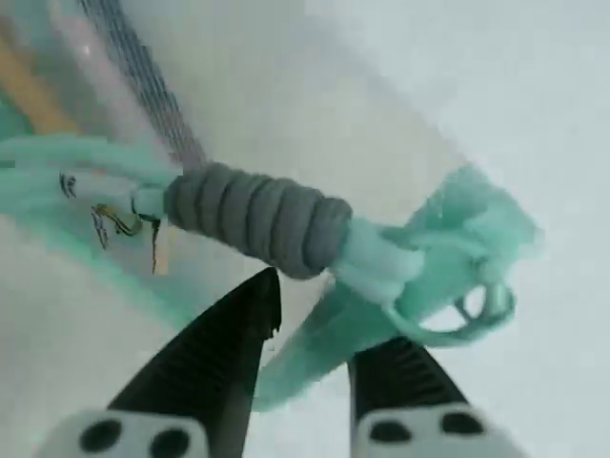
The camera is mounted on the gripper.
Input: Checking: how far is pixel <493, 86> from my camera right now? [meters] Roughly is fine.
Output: 0.16
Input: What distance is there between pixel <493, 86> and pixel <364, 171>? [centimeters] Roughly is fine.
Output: 6
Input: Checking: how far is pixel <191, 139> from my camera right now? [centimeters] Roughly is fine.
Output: 16
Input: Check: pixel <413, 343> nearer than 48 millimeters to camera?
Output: no
